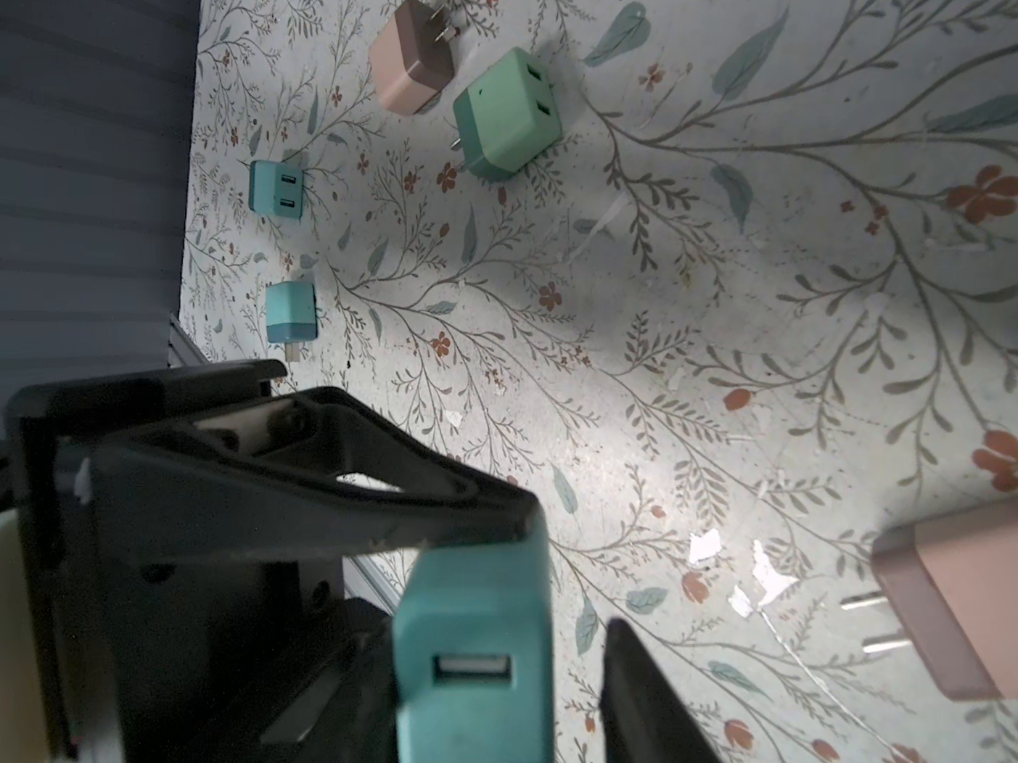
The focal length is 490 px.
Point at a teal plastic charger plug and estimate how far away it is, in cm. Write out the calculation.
Pixel: (505, 107)
Edge pixels: (462, 151), (549, 83)
Apparent size = sqrt((549 - 462)^2 + (151 - 83)^2) = 110 px
Real size: about 5.2 cm
Depth = focal length * real size / apparent size = 490 * 5.2 / 110 = 23.2 cm
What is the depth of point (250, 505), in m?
0.090
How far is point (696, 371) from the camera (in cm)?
20.7
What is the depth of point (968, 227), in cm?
15.0
